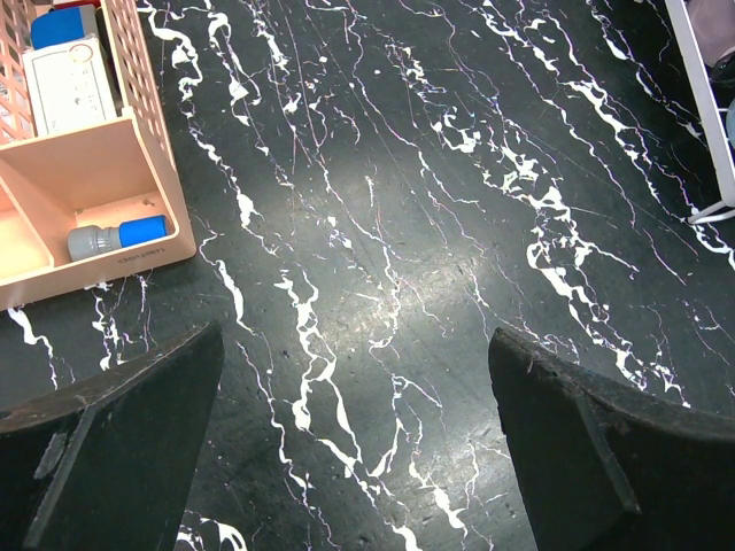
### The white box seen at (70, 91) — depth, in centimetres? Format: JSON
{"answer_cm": 32.7}

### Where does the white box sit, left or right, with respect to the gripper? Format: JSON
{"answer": "left"}

